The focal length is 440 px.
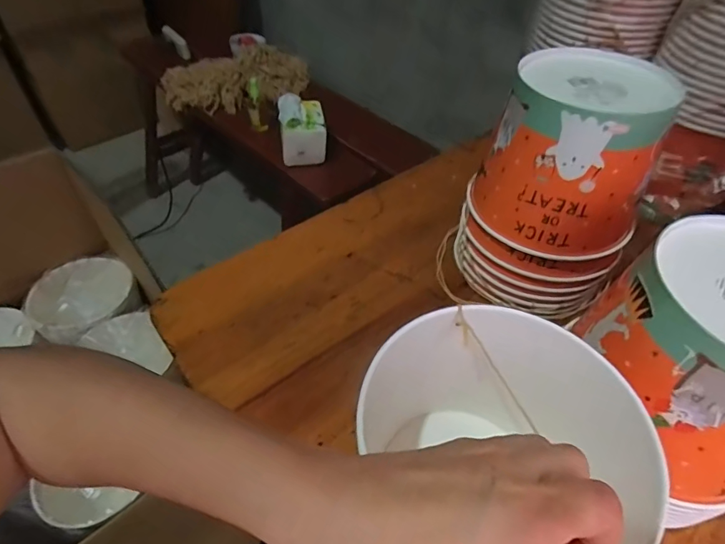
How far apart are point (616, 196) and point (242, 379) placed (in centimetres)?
36.7

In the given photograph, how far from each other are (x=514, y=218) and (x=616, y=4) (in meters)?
0.291

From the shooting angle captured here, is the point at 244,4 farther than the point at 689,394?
Yes

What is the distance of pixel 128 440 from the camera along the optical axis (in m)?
0.228

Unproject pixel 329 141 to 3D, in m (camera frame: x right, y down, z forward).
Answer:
(-0.073, -0.291, 0.987)

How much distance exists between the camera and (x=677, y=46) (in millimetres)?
477

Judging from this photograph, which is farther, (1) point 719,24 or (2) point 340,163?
(2) point 340,163

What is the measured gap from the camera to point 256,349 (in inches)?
16.97

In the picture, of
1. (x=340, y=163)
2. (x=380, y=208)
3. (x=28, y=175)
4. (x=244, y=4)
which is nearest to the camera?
(x=380, y=208)

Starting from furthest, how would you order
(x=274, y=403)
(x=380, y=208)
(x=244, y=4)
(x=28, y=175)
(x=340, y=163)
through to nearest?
(x=244, y=4) → (x=340, y=163) → (x=28, y=175) → (x=380, y=208) → (x=274, y=403)

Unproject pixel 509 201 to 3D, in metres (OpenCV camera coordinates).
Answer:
(0.136, -0.065, 0.407)

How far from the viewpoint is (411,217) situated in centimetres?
56.4

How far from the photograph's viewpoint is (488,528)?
16.7 cm

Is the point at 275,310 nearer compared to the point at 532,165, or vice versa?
the point at 532,165

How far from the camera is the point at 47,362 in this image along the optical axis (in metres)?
0.238

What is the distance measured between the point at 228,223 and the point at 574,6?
131.4cm

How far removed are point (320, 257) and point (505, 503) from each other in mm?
371

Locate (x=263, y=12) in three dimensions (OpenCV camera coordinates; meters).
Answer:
(-0.362, -0.948, 1.611)

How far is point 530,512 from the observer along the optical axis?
6.66 inches

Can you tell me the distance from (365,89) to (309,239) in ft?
3.344

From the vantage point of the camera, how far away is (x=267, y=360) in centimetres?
42.2

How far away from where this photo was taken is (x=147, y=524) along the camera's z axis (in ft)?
1.850

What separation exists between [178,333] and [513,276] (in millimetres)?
341
